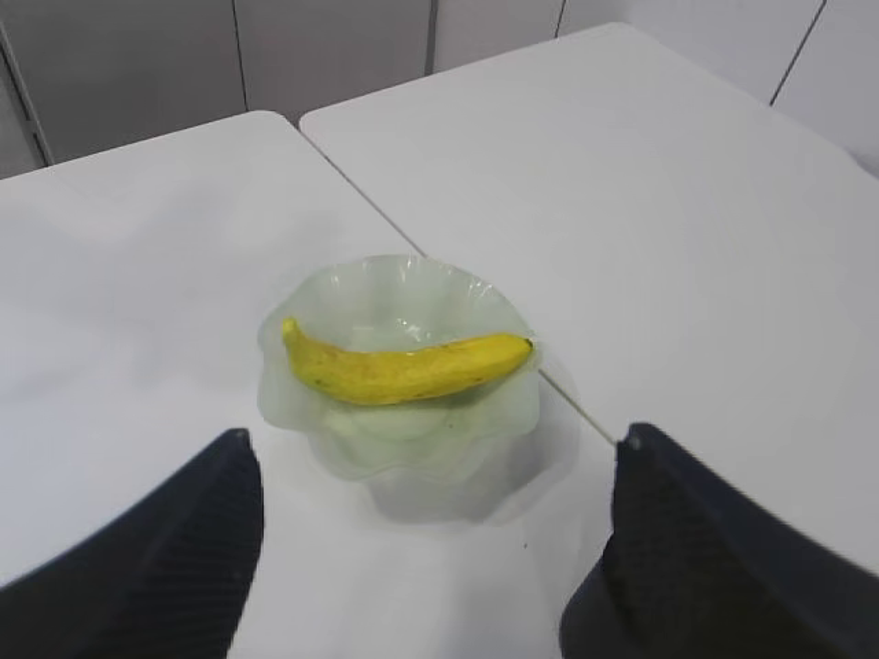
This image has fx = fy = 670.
> which way should the gripper go, right or left, to line up with the plate at pixel (414, 445)?
left
> In reach or out of reach: with a 480 millimeters straight-line reach from the fingertips, is the banana at pixel (405, 363) within reach? True or false?
true
> If the gripper moves 700 millimeters forward, will its fingertips overshoot the plate at pixel (414, 445)? True or false?
true
> down or up in the image to keep the gripper away from the plate at pixel (414, 445)?
up
